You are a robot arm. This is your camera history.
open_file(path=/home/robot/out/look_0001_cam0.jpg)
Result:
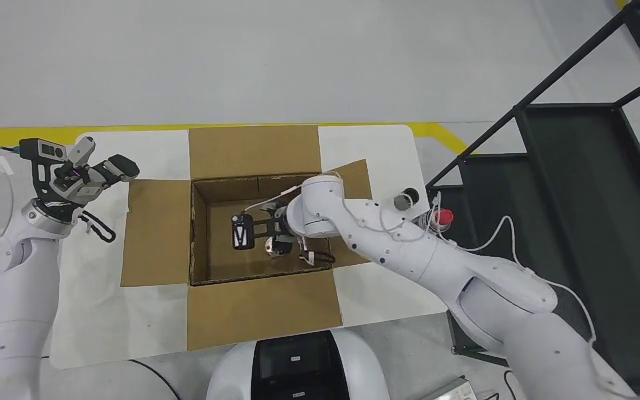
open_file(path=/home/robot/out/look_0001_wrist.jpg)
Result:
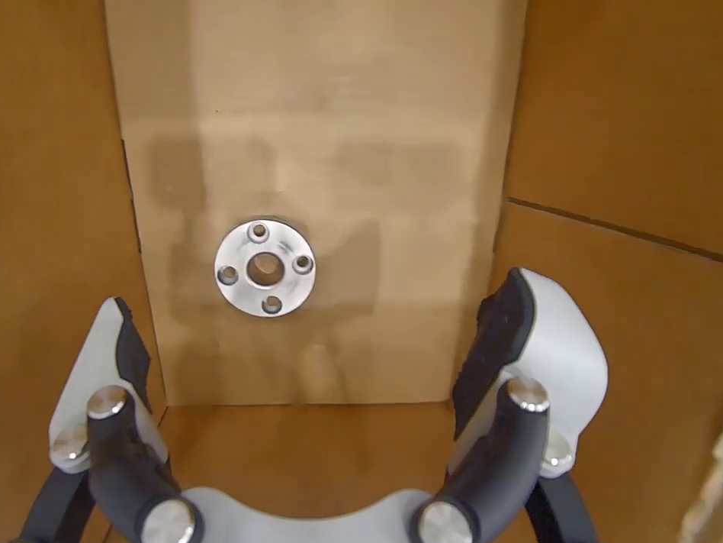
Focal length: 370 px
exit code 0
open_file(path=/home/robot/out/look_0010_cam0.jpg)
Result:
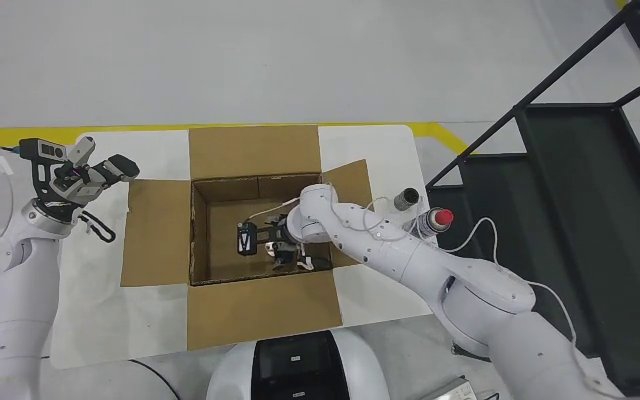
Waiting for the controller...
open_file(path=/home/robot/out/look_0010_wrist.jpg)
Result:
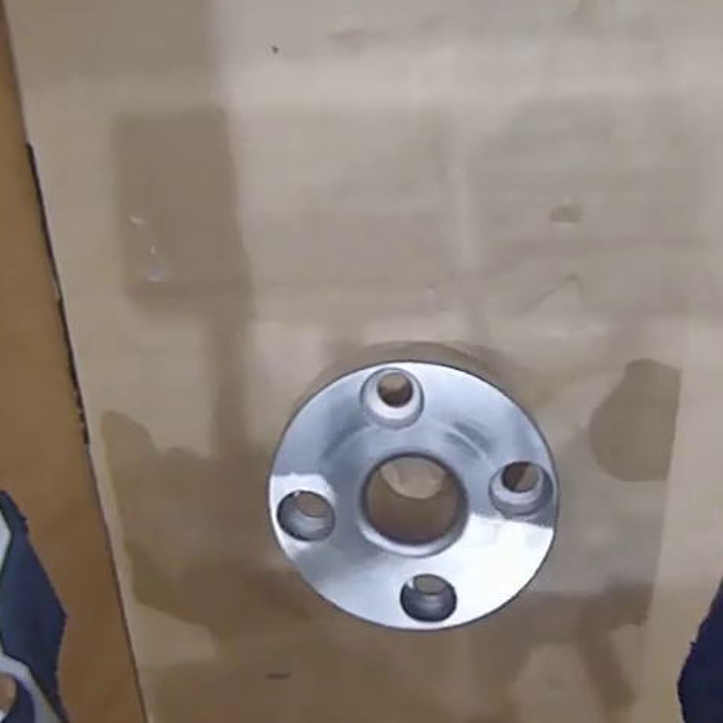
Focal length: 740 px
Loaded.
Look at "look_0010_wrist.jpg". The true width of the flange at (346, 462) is 5.7 centimetres.
